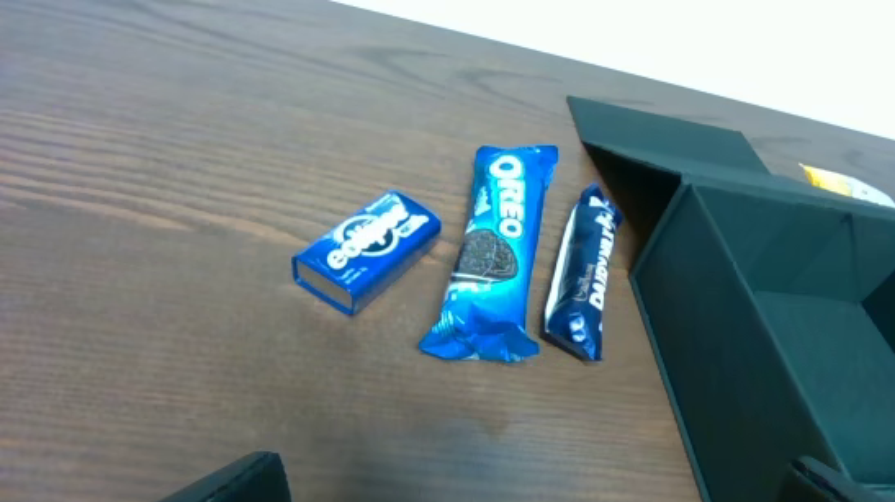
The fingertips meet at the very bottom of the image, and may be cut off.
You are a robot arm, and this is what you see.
The blue Oreo packet at pixel 478,332 — how far ahead of the fingertips along the approach axis?
A) 150 mm
B) 246 mm
C) 664 mm
D) 404 mm
-> A)
The blue Oreo packet at pixel 478,332 sits on which side of the fingers, left or right?
A) left
B) right
-> A)
